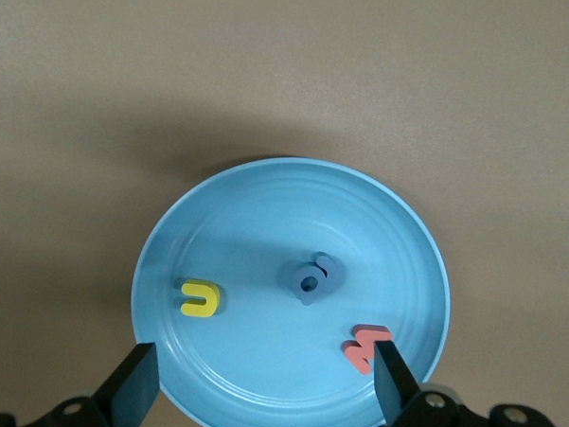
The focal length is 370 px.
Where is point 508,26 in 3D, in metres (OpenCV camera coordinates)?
(0.133, -0.111, 0.213)

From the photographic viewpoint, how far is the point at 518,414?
93 millimetres

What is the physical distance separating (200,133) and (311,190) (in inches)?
3.09

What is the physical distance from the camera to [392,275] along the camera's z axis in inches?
9.36

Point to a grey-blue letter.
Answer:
(314, 278)

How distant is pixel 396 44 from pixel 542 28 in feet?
0.28

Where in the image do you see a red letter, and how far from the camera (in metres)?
[366, 345], 0.246 metres

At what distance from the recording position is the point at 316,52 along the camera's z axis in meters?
0.22

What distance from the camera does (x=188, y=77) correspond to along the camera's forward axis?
223mm

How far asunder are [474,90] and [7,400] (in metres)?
0.39

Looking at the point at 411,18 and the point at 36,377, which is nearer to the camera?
the point at 411,18

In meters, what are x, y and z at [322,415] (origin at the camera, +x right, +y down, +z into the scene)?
(0.026, 0.140, 0.253)

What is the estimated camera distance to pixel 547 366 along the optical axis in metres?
0.26

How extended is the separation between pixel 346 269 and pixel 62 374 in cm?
21.9

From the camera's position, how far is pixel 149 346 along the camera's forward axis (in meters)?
0.14

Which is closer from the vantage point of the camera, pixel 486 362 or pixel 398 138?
pixel 398 138

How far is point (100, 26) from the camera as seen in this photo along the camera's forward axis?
218mm

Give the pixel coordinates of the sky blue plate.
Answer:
(289, 203)

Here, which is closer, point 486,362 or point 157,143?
point 157,143

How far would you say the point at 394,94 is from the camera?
222 millimetres
